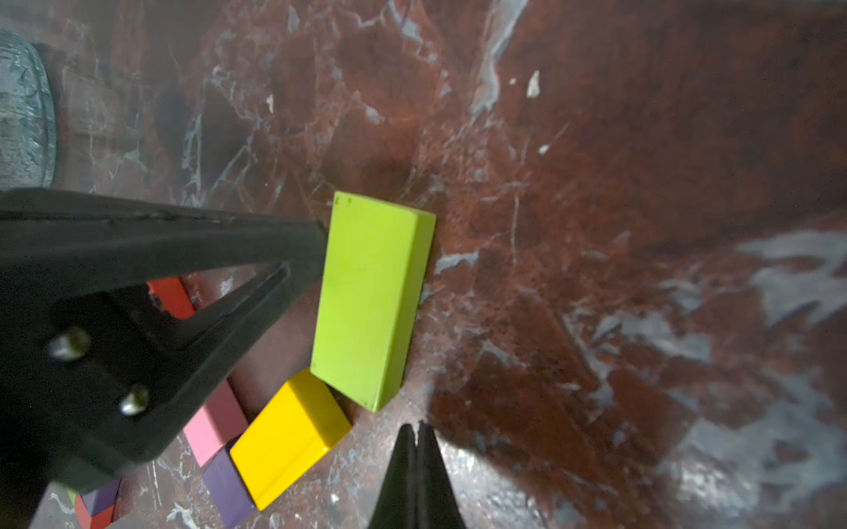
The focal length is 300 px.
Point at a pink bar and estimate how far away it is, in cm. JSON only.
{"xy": [219, 423], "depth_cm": 14.4}
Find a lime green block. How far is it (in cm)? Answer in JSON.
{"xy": [380, 234], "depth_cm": 8.7}
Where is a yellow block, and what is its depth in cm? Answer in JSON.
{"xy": [301, 425], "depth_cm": 11.3}
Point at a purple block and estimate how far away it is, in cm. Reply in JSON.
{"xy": [98, 504], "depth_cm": 23.8}
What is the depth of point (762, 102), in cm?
6.0
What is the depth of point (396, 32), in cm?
9.5
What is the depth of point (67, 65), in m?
0.213
